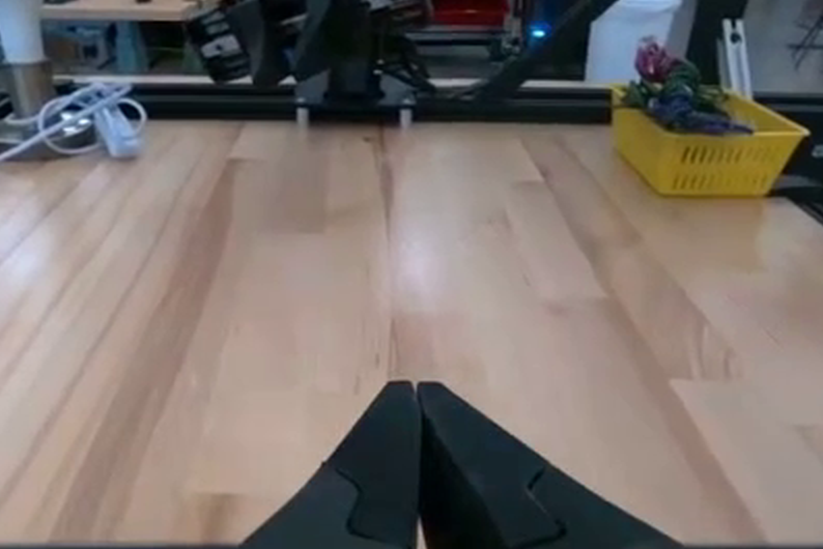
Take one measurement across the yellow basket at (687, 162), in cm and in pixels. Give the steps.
Physical span ≈ 15.0 cm
Opposite edges: (613, 140), (796, 150)
Span in pixels = √((796 − 613)² + (150 − 140)²) = 183 px
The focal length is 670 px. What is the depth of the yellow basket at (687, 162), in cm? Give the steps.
Depth = focal length × physical span ÷ span in pixels = 670 × 15.0 ÷ 183 = 54.9 cm
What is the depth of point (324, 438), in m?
0.305
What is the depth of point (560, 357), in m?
0.361
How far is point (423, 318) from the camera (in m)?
0.391
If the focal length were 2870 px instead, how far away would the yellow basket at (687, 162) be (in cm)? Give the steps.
Depth = focal length × physical span ÷ span in pixels = 2870 × 15.0 ÷ 183 = 235.2 cm
